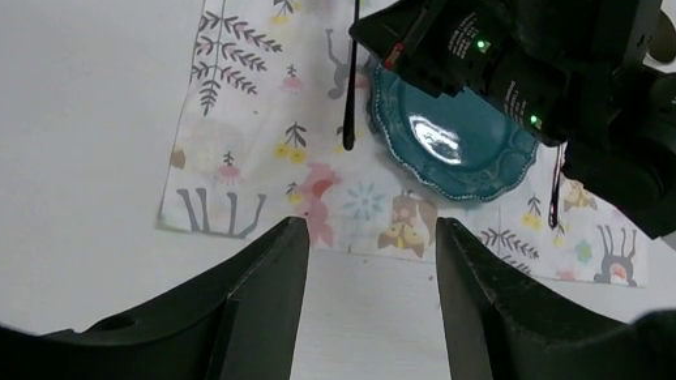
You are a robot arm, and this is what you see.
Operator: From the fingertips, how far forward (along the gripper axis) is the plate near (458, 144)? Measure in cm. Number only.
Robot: 27.3
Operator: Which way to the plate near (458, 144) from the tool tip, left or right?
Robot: right
